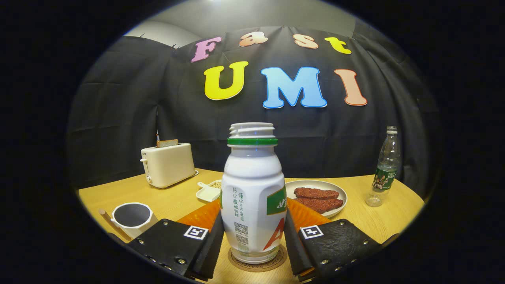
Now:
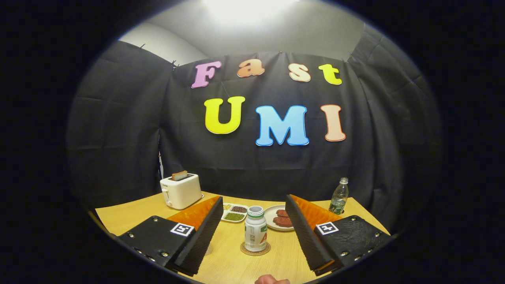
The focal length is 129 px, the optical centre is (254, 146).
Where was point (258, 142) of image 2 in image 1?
[265, 104]
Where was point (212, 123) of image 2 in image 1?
[212, 90]
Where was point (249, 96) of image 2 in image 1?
[253, 61]
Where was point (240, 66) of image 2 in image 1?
[241, 38]
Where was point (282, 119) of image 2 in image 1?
[293, 79]
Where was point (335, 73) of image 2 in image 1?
[342, 45]
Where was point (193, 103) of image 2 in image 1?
[193, 74]
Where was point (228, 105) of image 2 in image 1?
[229, 71]
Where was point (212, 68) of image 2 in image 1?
[212, 42]
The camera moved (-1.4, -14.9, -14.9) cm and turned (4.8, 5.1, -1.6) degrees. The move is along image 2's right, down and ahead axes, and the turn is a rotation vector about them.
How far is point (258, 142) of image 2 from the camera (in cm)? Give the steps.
Match in image 1: (265, 104)
Lens distortion: too large to triangulate
Depth ≈ 77.6 cm
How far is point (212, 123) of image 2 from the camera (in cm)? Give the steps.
Match in image 1: (212, 90)
Lens distortion: too large to triangulate
Depth ≈ 81.3 cm
